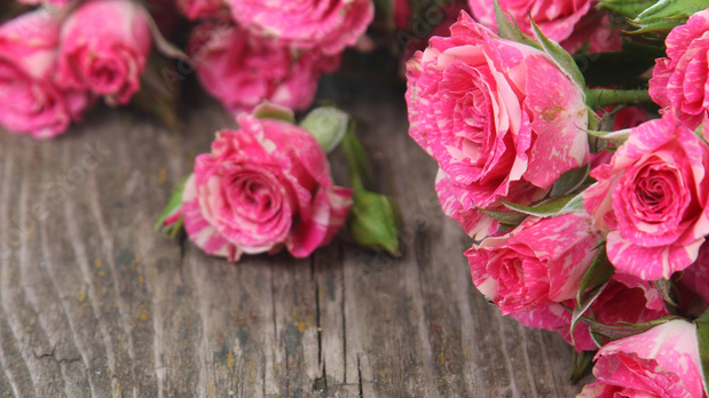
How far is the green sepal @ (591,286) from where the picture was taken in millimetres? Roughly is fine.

316 millimetres.

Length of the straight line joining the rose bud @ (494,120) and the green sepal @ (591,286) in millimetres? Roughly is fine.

39 millimetres.

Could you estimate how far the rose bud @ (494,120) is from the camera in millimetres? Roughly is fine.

306 millimetres.

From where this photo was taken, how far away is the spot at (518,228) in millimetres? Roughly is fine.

310 millimetres.

